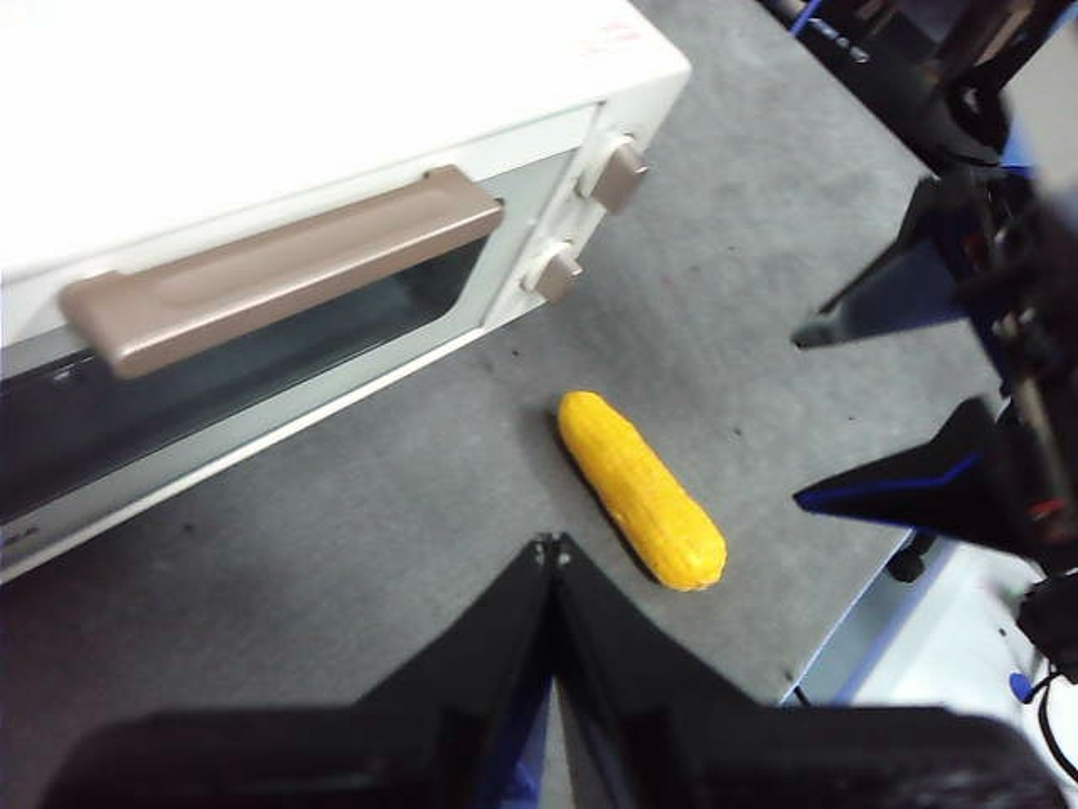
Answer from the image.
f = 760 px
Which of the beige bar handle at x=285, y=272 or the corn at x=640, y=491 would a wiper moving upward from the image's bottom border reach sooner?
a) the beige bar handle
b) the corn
b
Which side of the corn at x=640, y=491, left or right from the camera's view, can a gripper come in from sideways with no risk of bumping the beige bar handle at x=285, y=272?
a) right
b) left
a
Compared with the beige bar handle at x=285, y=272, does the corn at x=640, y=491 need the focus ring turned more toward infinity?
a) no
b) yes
b
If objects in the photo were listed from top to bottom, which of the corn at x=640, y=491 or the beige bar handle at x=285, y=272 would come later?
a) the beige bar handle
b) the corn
b
